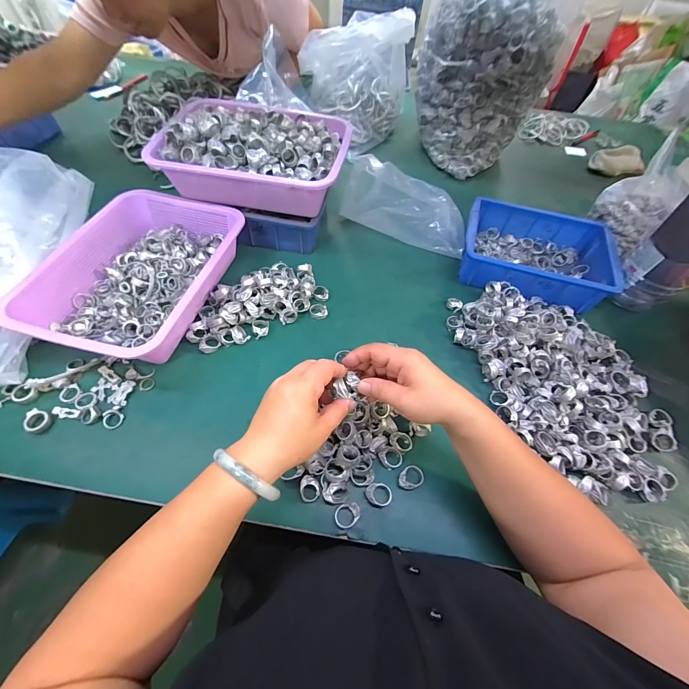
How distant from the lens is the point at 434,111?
69.7cm

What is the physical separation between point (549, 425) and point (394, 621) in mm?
318

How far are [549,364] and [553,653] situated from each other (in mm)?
345

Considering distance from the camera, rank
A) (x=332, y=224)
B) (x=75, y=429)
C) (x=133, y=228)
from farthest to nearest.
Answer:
(x=332, y=224) → (x=133, y=228) → (x=75, y=429)

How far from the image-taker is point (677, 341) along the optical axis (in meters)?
0.530

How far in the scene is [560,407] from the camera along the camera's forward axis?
16.67 inches

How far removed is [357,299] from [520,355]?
0.264m

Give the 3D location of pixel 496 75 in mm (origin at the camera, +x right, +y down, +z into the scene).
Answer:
(301, -535, 617)

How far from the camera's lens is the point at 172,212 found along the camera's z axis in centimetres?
54.3

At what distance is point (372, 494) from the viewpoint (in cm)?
36.3

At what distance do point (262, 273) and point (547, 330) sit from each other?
18.00 inches

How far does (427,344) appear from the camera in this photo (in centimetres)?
48.5

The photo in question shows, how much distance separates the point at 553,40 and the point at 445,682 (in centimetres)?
92.6

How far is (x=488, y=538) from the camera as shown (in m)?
0.358

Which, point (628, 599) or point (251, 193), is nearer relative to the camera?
point (628, 599)

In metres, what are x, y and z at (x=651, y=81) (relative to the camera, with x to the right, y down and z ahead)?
(1.412, -1.210, 1.430)

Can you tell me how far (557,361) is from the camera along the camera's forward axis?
1.450ft

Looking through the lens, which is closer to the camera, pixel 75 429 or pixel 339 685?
pixel 339 685

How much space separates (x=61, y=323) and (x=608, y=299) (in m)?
0.869

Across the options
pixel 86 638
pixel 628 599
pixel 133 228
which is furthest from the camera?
pixel 133 228

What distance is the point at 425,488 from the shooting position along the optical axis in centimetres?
38.5

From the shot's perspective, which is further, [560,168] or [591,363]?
[560,168]

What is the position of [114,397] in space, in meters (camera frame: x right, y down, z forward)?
(-0.304, 0.071, 0.411)
